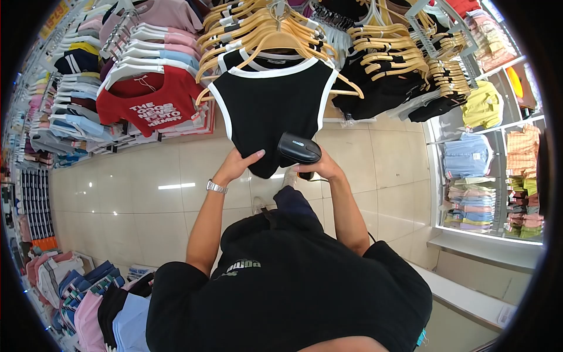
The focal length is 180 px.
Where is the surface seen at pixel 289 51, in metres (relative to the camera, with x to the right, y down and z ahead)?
(0.043, -0.379, 0.459)

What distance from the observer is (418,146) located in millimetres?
1532

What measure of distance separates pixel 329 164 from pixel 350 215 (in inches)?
5.87

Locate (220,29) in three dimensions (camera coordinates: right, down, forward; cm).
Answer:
(-16.0, -42.3, 37.6)

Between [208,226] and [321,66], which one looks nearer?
[321,66]

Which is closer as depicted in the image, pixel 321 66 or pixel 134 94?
pixel 321 66

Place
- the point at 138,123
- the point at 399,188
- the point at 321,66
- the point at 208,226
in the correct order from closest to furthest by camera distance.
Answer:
the point at 321,66, the point at 208,226, the point at 138,123, the point at 399,188

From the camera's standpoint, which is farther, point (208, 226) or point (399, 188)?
point (399, 188)

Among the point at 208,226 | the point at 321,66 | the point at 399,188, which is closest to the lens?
the point at 321,66

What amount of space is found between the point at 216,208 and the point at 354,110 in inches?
29.18

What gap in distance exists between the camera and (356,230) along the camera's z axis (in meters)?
0.423

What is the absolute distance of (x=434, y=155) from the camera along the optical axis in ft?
4.651

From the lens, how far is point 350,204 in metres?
0.432

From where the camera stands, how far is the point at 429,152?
1482 millimetres

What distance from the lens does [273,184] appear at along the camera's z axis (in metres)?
1.329

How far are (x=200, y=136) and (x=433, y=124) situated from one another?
7.888ft

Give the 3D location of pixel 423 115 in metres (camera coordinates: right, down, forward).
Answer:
(0.906, -0.362, 0.775)

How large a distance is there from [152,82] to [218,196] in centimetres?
43.6

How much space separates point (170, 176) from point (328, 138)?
4.460ft

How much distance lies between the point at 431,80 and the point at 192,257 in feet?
4.071

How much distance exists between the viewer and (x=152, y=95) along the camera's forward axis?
48.6 centimetres

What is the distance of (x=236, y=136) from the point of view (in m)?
0.432

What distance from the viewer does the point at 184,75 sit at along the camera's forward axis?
431 mm
